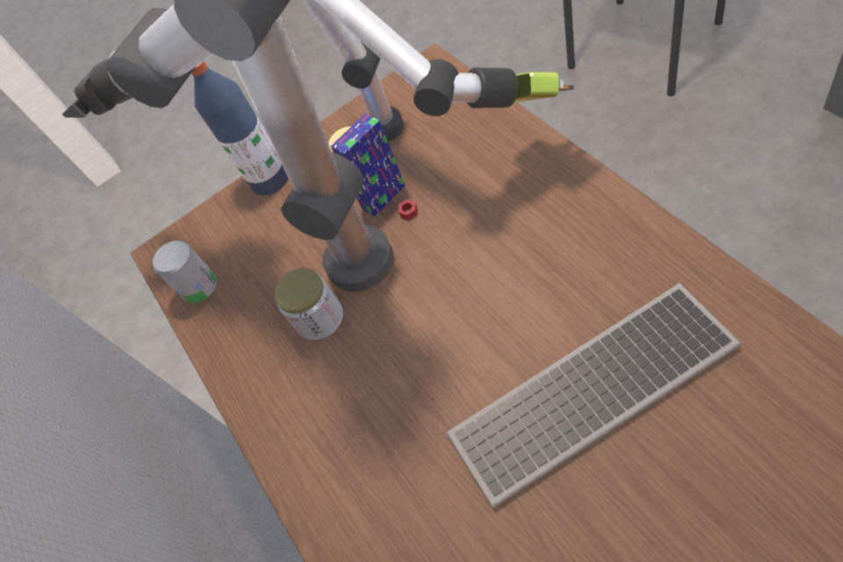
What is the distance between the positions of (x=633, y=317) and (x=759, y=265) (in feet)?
3.477

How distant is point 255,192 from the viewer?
1.406 m

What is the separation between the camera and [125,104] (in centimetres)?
301.6

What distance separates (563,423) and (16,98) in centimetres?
230.0

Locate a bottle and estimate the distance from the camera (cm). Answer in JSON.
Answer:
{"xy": [238, 130], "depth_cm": 124.9}

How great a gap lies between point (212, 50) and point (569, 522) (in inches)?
29.85

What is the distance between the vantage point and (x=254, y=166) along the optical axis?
4.347ft

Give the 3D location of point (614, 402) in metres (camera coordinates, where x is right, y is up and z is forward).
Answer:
(0.281, -0.177, 0.984)

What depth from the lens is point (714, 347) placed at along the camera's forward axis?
0.989 meters

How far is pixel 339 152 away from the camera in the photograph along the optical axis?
116.0 cm

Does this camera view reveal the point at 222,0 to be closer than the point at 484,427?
Yes

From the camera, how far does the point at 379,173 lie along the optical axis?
1.243 m

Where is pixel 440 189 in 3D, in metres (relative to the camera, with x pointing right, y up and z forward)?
(0.036, 0.176, 1.294)

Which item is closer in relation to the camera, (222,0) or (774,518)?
(222,0)

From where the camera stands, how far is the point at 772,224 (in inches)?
77.06

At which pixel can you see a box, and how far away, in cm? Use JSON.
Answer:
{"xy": [371, 162], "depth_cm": 121.1}

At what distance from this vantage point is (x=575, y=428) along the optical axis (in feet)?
3.207

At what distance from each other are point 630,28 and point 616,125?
487 mm

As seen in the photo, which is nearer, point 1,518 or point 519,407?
point 1,518
